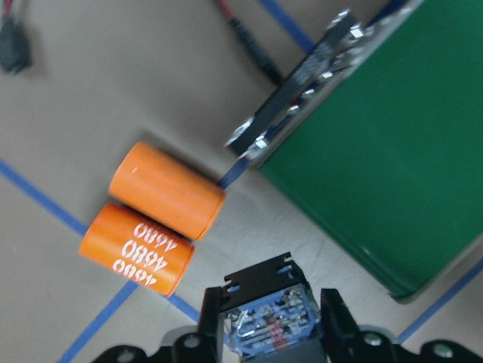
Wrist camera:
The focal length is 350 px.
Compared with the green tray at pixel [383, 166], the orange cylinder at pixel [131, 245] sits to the left in the photo.
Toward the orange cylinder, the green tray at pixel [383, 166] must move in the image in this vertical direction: down.
